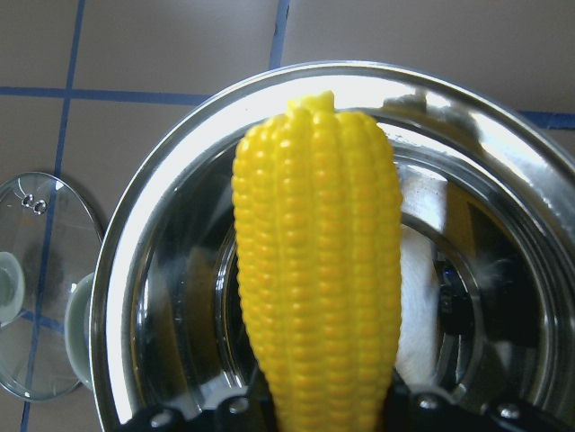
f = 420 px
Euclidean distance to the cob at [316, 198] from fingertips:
8.1 cm.
